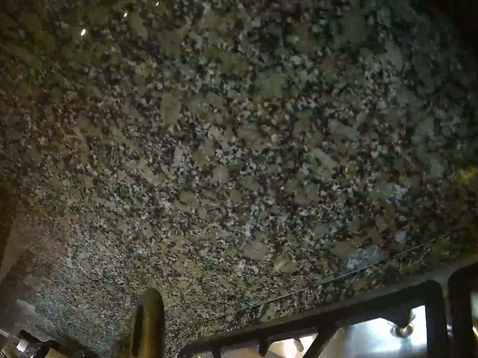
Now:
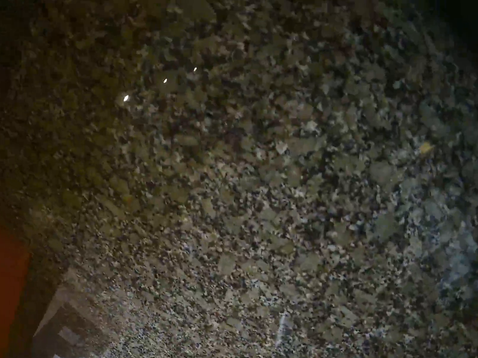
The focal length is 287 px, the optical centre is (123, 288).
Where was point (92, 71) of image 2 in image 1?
out of view
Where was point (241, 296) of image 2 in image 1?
[193, 155]
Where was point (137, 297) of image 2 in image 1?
[75, 186]
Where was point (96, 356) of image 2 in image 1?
[47, 280]
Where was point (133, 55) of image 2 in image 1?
out of view
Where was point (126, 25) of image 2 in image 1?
out of view
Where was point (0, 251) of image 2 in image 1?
out of view
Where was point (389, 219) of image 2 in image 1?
[357, 19]
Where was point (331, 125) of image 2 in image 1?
out of view
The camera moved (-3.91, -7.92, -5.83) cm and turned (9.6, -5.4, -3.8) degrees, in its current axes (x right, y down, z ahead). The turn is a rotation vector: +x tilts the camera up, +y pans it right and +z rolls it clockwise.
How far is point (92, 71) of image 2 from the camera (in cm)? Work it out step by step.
Same point in image 1: out of view, so can't triangulate
Depth by eye ~ 22.6 cm
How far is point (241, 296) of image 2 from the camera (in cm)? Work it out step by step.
Same point in image 1: (193, 155)
Lens distortion: too large to triangulate
Depth by eye ~ 31.2 cm
